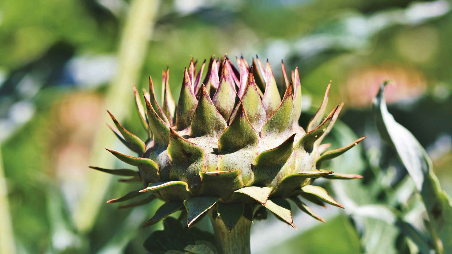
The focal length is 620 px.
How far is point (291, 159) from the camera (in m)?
0.236
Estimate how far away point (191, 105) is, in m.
0.243
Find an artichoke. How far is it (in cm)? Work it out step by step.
Position in the image: (229, 146)
Opposite edges: (110, 150), (361, 139)
Apparent size = sqrt((361 - 110)^2 + (150 - 139)^2) = 251 px
Real size: about 9.5 cm
Depth = focal length * real size / apparent size = 620 * 9.5 / 251 = 23.5 cm
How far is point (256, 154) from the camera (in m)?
0.234
